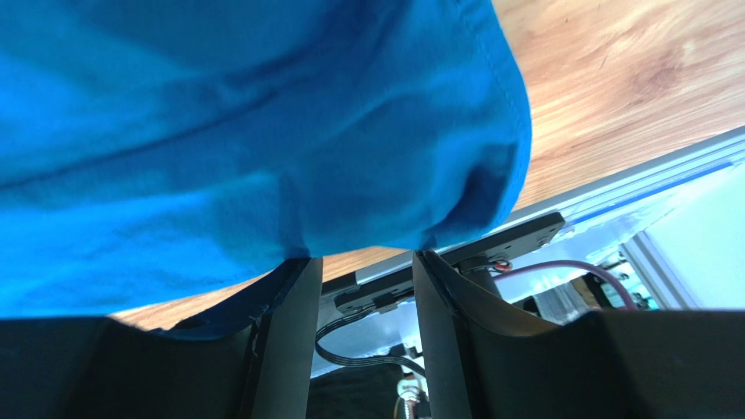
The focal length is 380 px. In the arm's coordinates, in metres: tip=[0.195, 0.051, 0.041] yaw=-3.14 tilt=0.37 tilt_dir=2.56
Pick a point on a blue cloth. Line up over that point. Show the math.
Blue cloth: at (239, 134)
Spot straight below the gripper: (360, 235)
Error right in the picture ≈ -0.029 m
Error up in the picture ≈ 0.054 m
Picture right, in the arm's axes = (cos(yaw), sin(yaw)) = (cos(-3.14), sin(-3.14)) = (-1.000, -0.002)
Picture up, in the arm's axes = (-sin(yaw), cos(yaw)) = (0.002, -1.000)
Move = error right × picture right + error up × picture up = -0.029 × (-1.000, -0.002) + 0.054 × (0.002, -1.000) = (0.029, -0.054) m
Target = tip + move = (0.195, 0.051) + (0.029, -0.054) = (0.224, -0.003) m
Length of the move = √(0.029² + (-0.054)²) = 0.061 m
Lined up before the move (within 0.02 m)? 0.061 ≥ 0.02, so no
